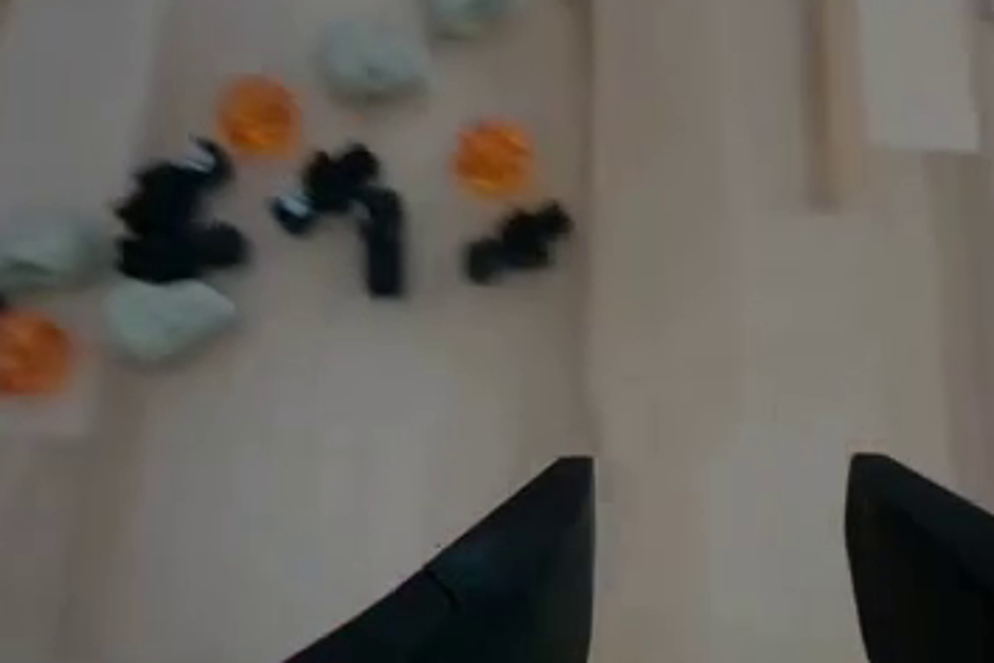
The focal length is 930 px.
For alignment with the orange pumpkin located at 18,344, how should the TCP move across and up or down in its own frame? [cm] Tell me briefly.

Go 17.5 centimetres left and 3.3 centimetres down.

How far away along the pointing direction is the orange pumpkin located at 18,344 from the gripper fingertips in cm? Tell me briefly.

13.7 centimetres.

